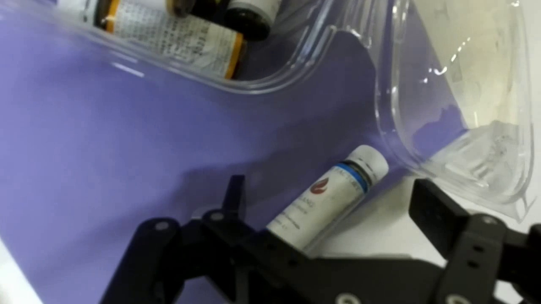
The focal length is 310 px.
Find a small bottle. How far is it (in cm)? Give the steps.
Position in the image: (329, 199)
Edge pixels: (315, 182), (346, 214)
Size in pixels = √((346 - 315)² + (214 - 182)²) = 45 px
Physical size ≈ 2.3 cm
Depth = focal length × physical size / size in pixels = 310 × 2.3 / 45 = 15.8 cm
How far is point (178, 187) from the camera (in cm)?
15.7
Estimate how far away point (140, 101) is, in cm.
15.2
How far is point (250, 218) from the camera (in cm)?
16.7
